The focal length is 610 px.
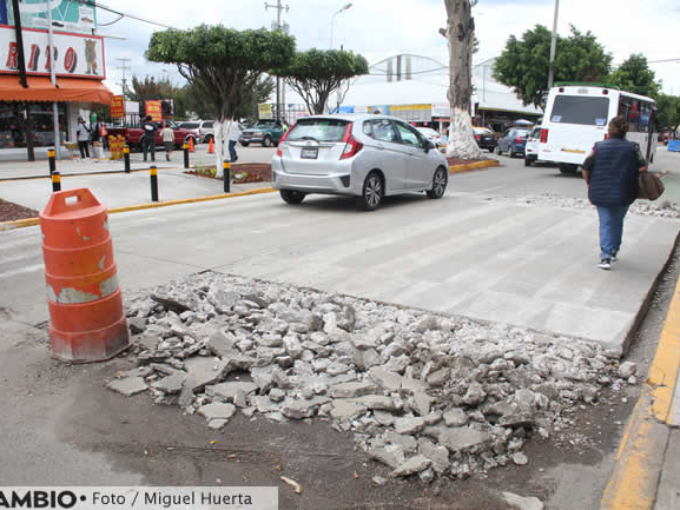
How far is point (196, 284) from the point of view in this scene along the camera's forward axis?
20.3 feet

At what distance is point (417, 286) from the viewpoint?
6215 mm

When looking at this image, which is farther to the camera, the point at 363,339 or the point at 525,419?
the point at 363,339

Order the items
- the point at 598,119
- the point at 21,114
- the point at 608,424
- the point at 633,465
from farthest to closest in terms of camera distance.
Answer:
the point at 21,114 → the point at 598,119 → the point at 608,424 → the point at 633,465

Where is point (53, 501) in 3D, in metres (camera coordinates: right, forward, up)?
(-1.36, 2.91, -1.17)

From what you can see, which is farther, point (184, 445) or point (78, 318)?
point (78, 318)

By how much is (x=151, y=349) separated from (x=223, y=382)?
0.74m

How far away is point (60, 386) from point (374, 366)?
6.91 feet

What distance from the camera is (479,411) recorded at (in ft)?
11.9

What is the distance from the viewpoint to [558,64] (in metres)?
52.2

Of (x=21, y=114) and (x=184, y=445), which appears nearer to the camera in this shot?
(x=184, y=445)

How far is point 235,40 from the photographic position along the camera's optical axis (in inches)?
607

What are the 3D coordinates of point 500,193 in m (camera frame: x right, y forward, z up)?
(3.85, 14.58, 1.47)

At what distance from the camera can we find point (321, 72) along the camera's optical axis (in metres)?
29.6

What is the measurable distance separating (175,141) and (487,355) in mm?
29408

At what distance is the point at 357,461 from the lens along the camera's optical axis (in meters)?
3.25

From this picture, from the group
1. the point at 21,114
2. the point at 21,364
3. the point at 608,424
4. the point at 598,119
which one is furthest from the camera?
the point at 21,114

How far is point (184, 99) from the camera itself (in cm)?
7922

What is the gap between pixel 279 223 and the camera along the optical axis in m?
9.97

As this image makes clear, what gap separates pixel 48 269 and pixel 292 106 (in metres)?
67.3

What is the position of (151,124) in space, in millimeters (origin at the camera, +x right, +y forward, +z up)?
(-6907, 22315, 4792)

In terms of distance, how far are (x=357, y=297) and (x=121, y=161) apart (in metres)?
19.1

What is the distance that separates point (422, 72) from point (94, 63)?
54.2 m
